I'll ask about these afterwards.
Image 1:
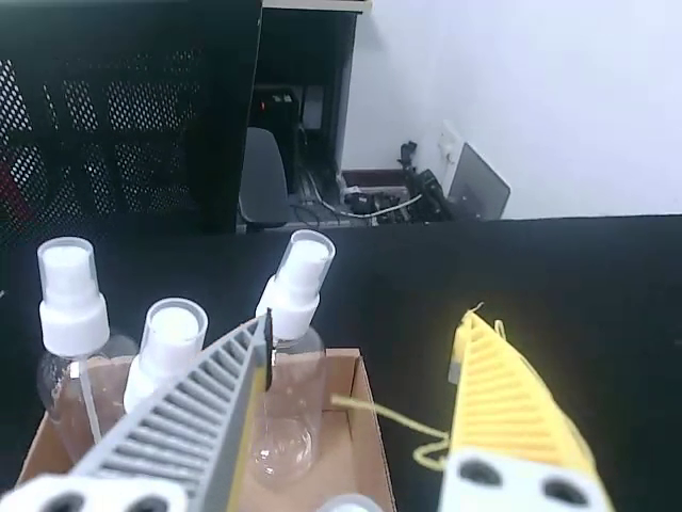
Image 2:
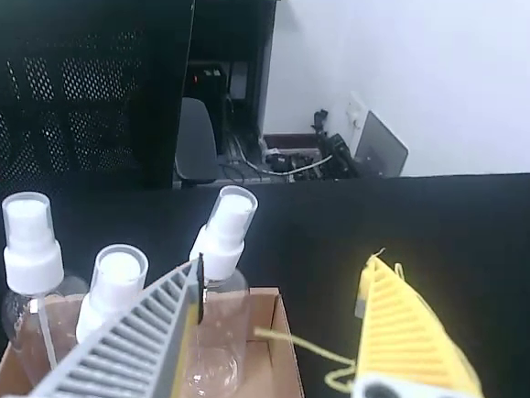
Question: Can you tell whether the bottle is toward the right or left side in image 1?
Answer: Left.

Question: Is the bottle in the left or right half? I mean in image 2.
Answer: Left.

